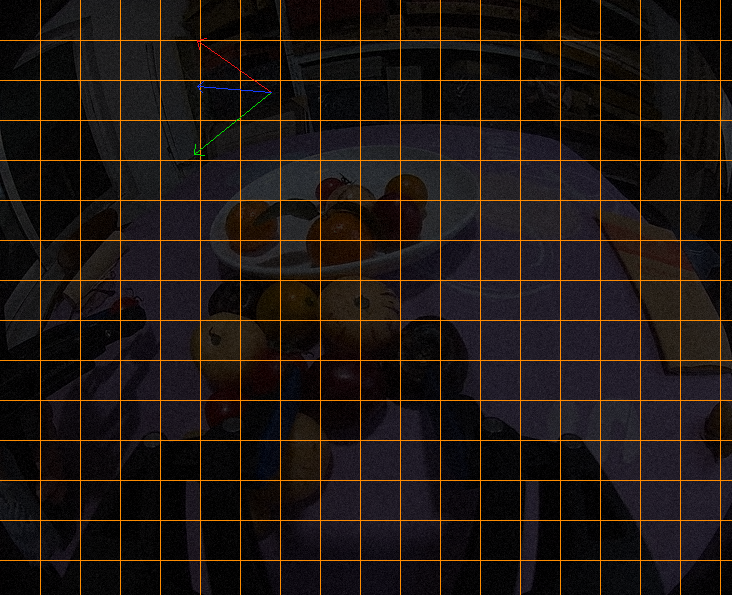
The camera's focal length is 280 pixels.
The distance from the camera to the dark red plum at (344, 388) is 11 cm.
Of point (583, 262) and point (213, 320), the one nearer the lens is point (213, 320).
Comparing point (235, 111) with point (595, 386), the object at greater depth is point (235, 111).
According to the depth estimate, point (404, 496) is 10 cm from the camera.
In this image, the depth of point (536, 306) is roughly 17 cm.
